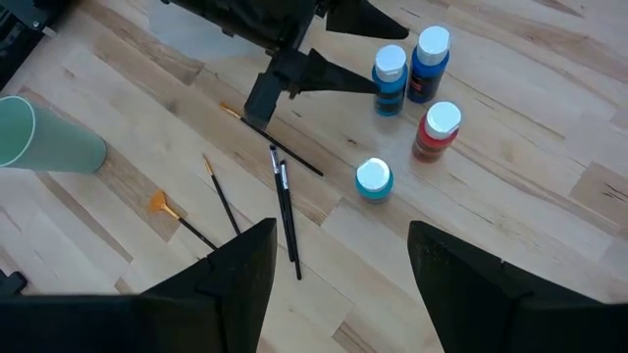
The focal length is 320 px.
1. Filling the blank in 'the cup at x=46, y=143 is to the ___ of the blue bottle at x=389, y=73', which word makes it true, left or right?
left
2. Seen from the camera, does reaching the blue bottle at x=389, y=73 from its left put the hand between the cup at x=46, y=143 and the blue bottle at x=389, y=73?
yes
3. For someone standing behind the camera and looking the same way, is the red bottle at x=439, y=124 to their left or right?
right
